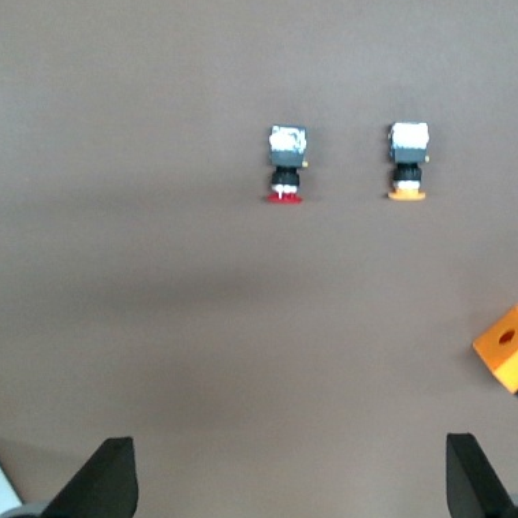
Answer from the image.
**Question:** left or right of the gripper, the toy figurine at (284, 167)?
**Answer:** left

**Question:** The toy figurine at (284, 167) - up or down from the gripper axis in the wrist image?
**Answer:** up

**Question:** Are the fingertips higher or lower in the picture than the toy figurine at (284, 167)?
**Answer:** lower

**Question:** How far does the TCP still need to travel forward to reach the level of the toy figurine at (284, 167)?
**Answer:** approximately 39.5 cm

